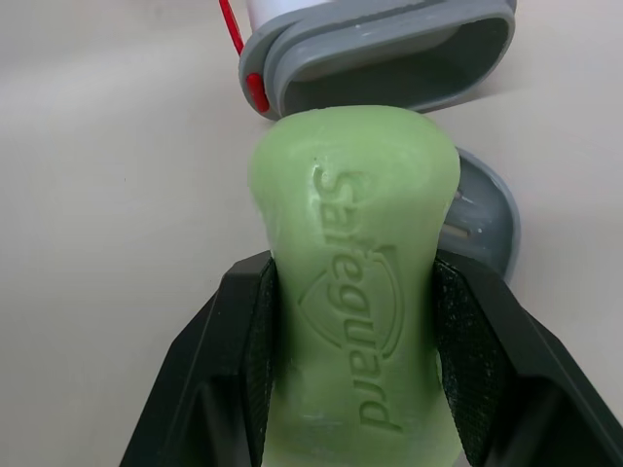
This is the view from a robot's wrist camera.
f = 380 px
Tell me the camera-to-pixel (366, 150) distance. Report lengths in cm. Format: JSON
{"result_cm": 7.9}
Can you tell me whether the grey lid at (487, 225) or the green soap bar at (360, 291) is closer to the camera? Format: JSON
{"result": "green soap bar"}
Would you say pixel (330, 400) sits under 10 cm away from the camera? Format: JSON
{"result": true}
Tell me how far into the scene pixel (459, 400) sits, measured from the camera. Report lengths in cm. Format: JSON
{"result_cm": 7.2}
